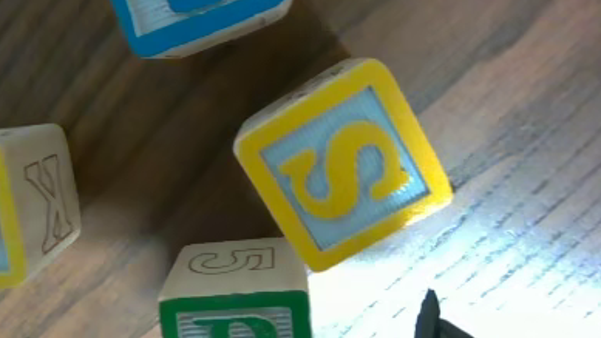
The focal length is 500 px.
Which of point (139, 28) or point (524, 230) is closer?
point (139, 28)

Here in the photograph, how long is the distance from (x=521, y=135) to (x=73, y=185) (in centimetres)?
10.6

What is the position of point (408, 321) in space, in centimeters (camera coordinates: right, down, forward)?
(2.7, 3.9, 13.1)

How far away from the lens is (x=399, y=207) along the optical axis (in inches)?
3.67

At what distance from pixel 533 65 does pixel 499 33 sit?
0.035 feet

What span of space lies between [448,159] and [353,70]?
46 millimetres

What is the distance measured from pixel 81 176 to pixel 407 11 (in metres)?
0.09

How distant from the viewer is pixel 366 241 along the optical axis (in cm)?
9.4

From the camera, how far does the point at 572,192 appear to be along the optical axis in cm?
12.7

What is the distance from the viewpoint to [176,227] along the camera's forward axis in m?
0.12

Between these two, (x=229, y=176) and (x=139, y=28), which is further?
(x=229, y=176)

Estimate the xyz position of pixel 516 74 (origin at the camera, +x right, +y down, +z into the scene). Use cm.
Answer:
(4.7, -2.1, 12.1)

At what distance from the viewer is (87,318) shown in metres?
0.13

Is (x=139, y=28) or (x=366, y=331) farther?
(x=366, y=331)

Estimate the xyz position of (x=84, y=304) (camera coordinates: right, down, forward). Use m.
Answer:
(-0.058, 0.036, 0.125)

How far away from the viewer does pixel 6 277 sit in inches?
3.59

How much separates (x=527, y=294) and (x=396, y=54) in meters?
0.07

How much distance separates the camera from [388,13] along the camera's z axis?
0.12 m

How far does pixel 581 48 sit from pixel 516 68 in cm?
1.4

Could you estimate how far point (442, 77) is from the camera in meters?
0.12

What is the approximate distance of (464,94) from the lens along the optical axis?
0.398 feet
